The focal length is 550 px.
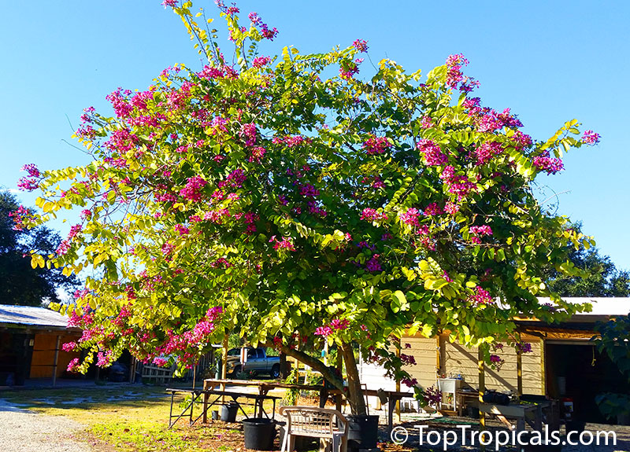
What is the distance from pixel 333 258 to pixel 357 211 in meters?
1.08

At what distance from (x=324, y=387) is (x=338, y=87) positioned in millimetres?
5445

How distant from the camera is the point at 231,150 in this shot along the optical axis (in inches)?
254

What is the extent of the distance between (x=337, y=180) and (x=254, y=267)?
5.55 feet

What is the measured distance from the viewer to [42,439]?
10.0m

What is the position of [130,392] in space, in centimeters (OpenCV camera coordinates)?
(-706, 638, 2089)

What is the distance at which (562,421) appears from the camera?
14.4m

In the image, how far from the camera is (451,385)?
1559 centimetres

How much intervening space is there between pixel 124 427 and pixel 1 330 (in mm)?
10393

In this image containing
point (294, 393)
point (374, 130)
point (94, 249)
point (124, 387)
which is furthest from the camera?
point (124, 387)

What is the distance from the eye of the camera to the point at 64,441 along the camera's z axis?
32.5 feet

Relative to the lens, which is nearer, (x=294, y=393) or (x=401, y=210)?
(x=401, y=210)

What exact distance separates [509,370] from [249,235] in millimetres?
11923

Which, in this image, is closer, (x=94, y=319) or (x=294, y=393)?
(x=94, y=319)

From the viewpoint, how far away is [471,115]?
22.2 feet

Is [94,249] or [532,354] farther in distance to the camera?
[532,354]

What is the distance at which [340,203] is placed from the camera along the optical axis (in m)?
7.22

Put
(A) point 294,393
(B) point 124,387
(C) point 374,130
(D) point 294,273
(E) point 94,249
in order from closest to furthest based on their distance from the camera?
(E) point 94,249, (D) point 294,273, (C) point 374,130, (A) point 294,393, (B) point 124,387

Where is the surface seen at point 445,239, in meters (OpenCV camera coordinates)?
(1.61, 0.17, 6.77)

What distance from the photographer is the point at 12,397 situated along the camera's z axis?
1720cm

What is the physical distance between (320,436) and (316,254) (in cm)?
291

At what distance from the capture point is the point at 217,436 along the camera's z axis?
1116cm

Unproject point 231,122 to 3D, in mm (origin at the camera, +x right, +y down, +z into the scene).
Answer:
(-1013, -1268, 6664)
